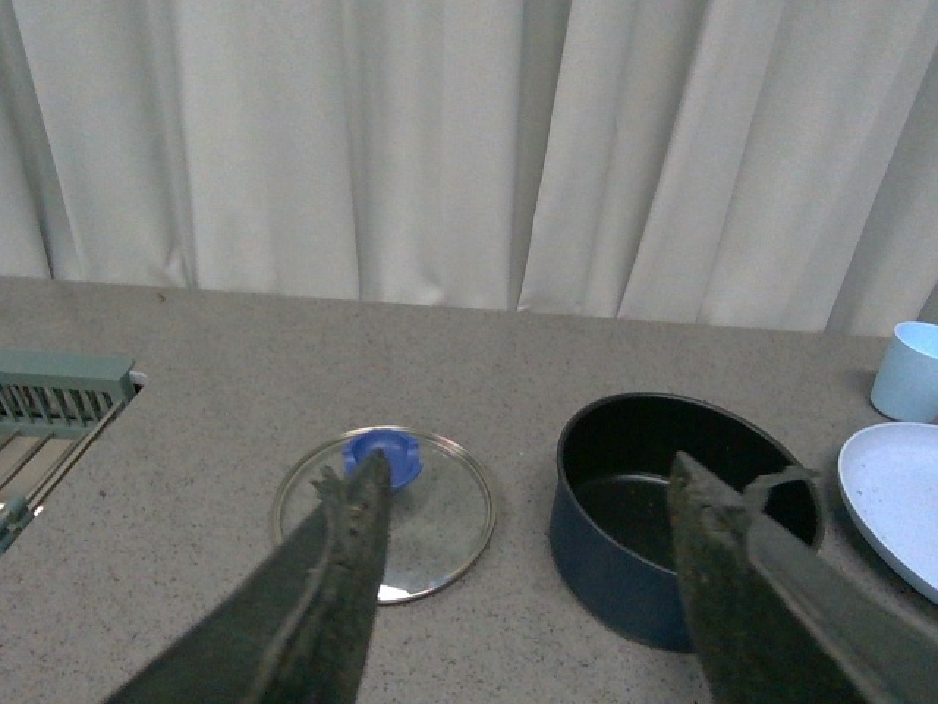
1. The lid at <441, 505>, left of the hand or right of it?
left
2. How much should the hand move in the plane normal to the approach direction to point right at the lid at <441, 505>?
3.0 cm left, 25.5 cm down
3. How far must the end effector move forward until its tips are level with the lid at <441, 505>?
25.6 cm
